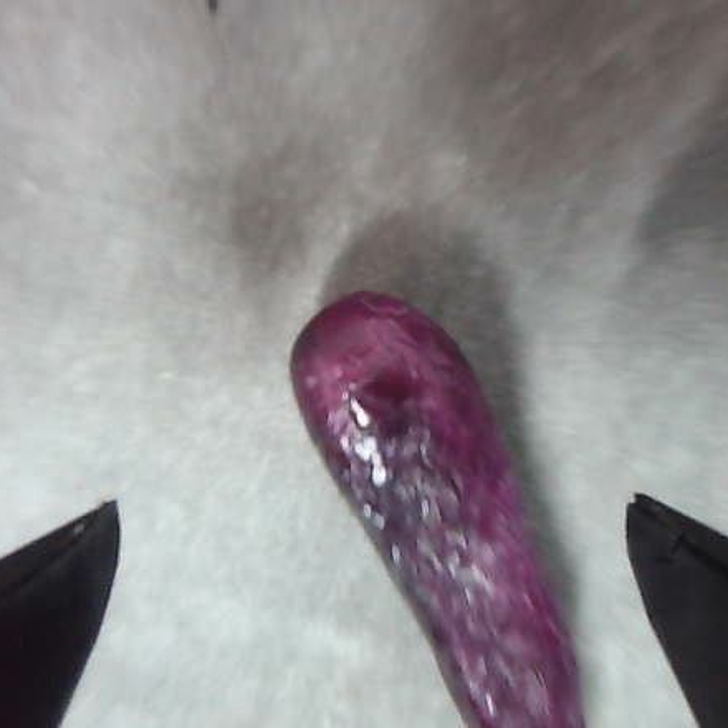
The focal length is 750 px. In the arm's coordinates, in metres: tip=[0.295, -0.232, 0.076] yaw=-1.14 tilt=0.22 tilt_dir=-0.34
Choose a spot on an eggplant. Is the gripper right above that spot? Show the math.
Eggplant: pixel (422, 503)
Where the gripper would land: (355, 472)
Offset right in the image ≈ 0.014 m
Offset up in the image ≈ -0.008 m
Image right, in the arm's axes = (cos(yaw), sin(yaw)) = (cos(-1.14), sin(-1.14)) = (0.418, -0.909)
Image up, in the arm's axes = (-sin(yaw), cos(yaw)) = (0.909, 0.418)
Move = offset right × image right + offset up × image up = 0.014 × (0.418, -0.909) + (-0.008) × (0.909, 0.418) = (-0.001, -0.016) m
Goal = tip + move = (0.295, -0.232) + (-0.001, -0.016) = (0.294, -0.248) m
Distance to move = √((-0.001)² + (-0.016)²) = 0.016 m
Lined up (within 0.02 m)? 0.016 < 0.02, so yes
